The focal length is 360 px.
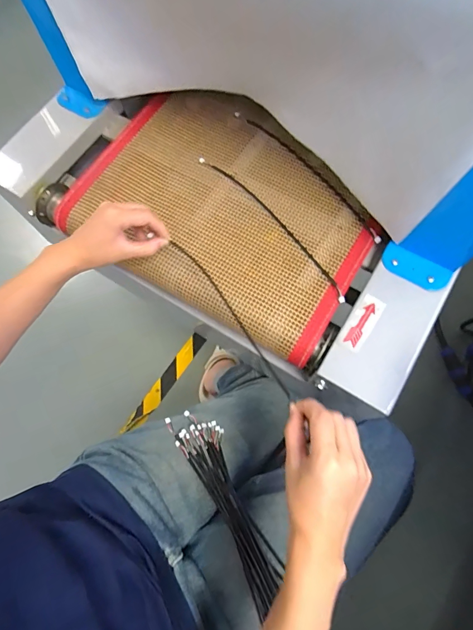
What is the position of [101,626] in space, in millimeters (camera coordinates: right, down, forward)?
(-107, 248, 288)

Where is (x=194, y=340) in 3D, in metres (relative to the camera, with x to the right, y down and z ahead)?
(-0.119, 0.073, 1.020)

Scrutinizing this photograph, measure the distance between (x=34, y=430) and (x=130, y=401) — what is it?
28.7 cm

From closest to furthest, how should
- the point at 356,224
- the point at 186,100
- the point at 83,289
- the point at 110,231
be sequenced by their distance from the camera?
the point at 110,231, the point at 356,224, the point at 186,100, the point at 83,289

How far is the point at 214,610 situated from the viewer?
378 mm

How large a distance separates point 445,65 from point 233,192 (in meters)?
0.28

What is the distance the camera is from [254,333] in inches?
17.39

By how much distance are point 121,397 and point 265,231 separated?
34.94 inches

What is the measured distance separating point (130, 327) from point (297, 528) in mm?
946

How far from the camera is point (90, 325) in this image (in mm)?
1118

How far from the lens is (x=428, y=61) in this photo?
0.28 meters

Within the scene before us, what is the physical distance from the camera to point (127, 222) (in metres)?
0.39

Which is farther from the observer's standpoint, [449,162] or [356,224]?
[356,224]

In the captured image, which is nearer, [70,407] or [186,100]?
[186,100]

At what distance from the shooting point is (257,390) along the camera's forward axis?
21.96 inches

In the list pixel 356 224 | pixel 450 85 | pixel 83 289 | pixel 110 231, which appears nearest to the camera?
pixel 450 85

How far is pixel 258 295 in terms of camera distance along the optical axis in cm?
44.8

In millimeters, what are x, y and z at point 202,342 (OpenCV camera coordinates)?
(-95, 75, 1006)

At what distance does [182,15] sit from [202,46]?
4.3 centimetres

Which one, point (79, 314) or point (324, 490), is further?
point (79, 314)

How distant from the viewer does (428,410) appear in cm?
89.0

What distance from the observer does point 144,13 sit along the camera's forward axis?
0.39 meters

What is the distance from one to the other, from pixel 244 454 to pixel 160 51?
0.52 m
